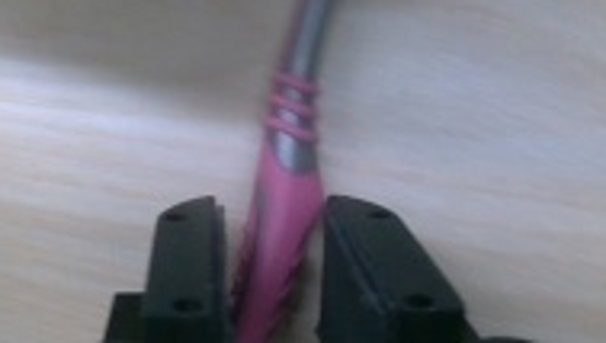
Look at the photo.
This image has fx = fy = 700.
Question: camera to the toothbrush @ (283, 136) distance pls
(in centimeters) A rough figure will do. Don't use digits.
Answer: ten centimetres

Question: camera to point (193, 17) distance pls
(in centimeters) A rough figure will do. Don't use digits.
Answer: twelve centimetres

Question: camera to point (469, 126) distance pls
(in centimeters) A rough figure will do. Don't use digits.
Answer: twelve centimetres

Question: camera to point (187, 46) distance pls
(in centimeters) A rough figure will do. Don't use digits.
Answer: twelve centimetres

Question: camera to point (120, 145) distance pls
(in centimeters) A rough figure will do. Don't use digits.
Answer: twelve centimetres

